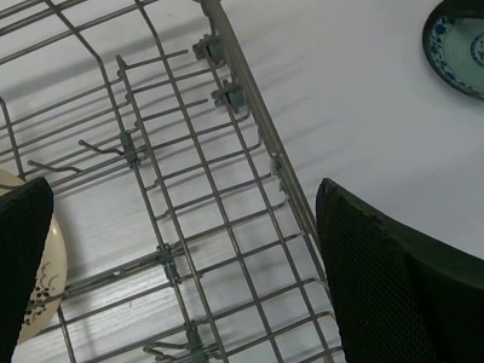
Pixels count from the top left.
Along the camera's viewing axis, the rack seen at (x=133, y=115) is 494 millimetres out.
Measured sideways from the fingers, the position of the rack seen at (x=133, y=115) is 65 millimetres left.
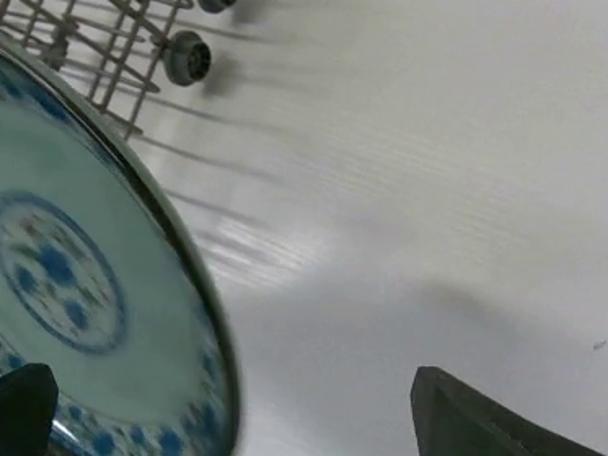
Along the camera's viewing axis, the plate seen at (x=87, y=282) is 180 millimetres out.
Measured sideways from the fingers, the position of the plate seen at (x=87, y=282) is 42 millimetres left.
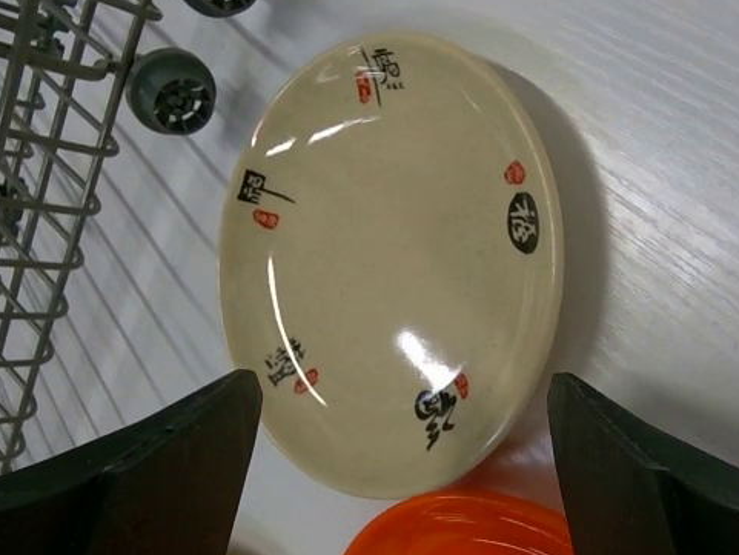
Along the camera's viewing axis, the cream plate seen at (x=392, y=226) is 210 millimetres out.
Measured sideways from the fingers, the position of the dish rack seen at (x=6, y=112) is 142 millimetres left.
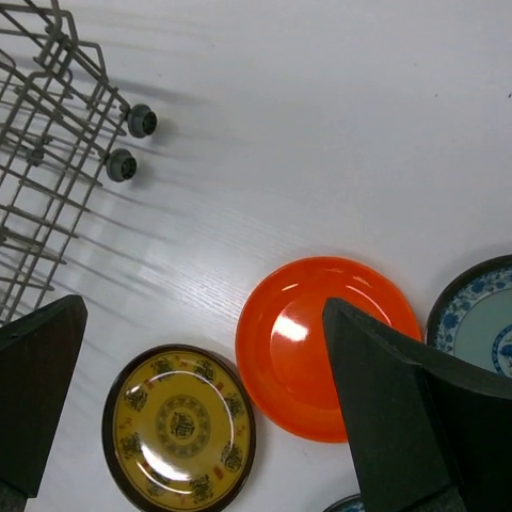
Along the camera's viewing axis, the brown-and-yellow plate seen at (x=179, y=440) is 382 millimetres out.
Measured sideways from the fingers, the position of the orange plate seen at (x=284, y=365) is 63 millimetres right.
